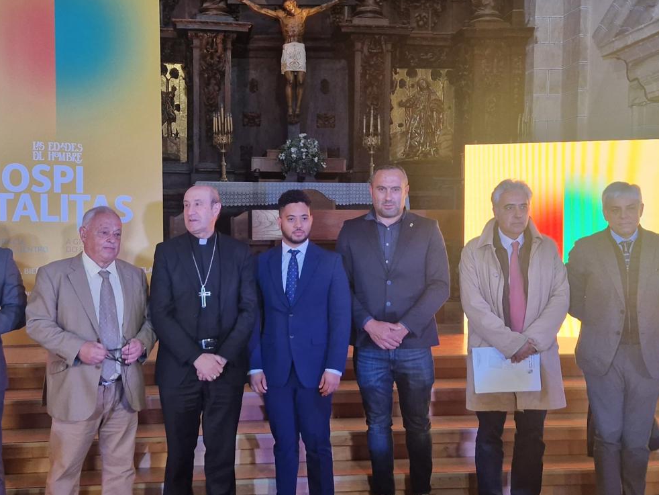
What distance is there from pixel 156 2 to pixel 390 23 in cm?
433

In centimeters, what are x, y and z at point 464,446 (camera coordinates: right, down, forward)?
(75, 111, 386)

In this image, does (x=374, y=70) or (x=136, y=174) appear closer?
(x=136, y=174)

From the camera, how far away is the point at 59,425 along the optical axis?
284 cm

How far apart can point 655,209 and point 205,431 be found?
11.3ft

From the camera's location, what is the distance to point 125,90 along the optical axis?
13.7 ft

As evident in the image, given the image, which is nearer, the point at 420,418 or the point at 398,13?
the point at 420,418

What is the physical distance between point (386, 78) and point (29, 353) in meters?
5.35

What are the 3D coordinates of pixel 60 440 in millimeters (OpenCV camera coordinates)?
(-1129, 806, 2838)

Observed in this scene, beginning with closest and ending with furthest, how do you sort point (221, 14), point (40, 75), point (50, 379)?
point (50, 379), point (40, 75), point (221, 14)

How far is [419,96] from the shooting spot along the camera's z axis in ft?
27.7

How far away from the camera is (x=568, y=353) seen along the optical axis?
469cm

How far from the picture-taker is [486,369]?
3.11 meters

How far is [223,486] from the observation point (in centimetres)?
301

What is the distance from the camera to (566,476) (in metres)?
3.66

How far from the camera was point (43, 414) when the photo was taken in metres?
3.77

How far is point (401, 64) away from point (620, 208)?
5.77 m

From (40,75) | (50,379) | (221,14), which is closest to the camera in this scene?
(50,379)

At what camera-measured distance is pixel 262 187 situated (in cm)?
660

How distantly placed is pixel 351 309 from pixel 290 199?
589mm

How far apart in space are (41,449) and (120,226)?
1.45 m

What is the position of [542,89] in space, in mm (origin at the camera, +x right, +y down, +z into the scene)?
(2576, -1914, 8384)

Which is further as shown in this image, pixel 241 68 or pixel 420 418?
pixel 241 68
